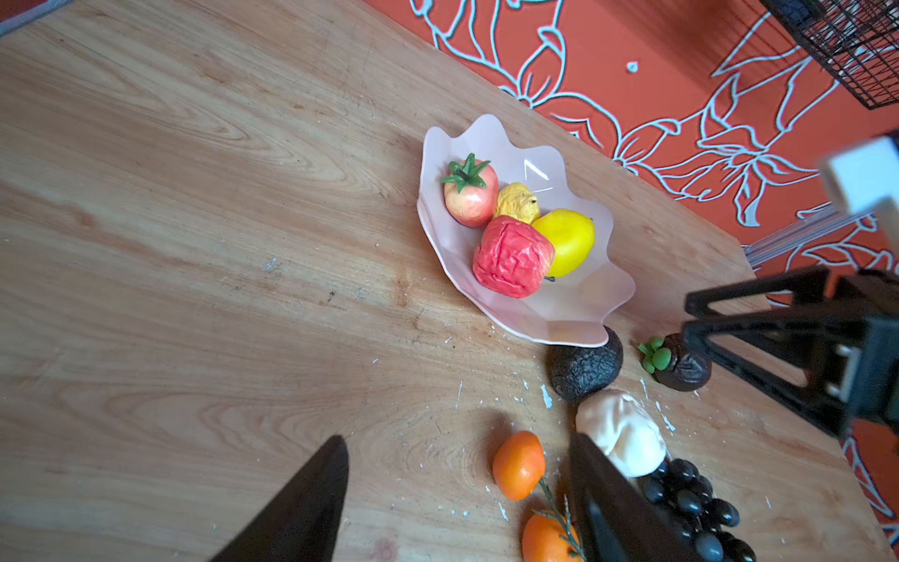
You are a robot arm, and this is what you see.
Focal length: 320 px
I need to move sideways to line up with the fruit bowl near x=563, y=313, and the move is 11.0 centimeters to the right.
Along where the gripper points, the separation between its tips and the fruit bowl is 20.4 centimeters.
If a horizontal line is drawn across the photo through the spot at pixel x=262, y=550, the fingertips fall above it.
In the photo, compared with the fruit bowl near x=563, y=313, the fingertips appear lower.
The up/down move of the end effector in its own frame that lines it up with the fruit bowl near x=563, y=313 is 9.0 centimeters down.
